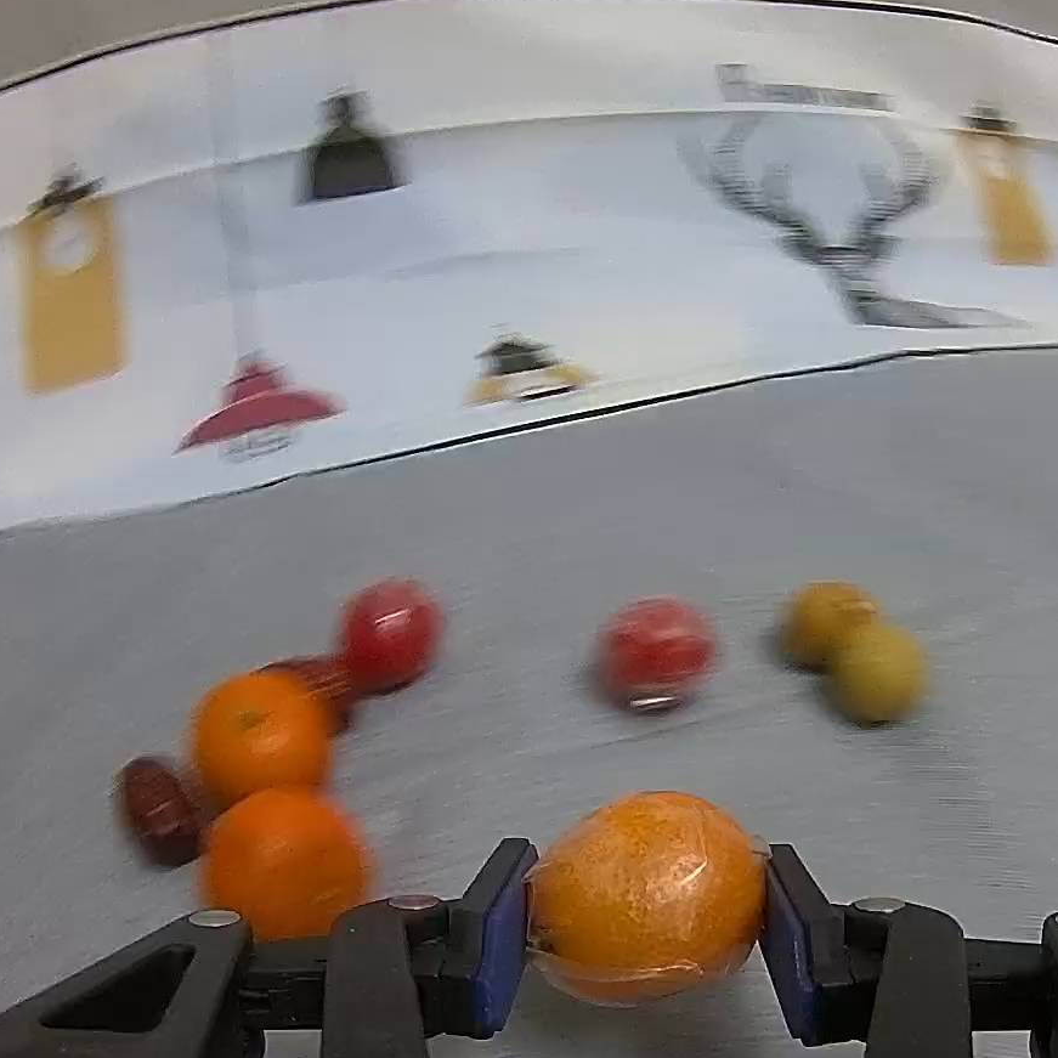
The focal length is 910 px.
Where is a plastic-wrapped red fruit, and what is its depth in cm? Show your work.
Location: (654, 650)
Edges: (598, 654), (716, 654)
Apparent size = 716 - 598 = 118 px
Physical size: about 3.2 cm
Depth = focal length * physical size / apparent size = 910 * 3.2 / 118 = 24.7 cm
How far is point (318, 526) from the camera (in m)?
0.337
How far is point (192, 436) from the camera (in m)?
0.403
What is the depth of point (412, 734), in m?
0.239
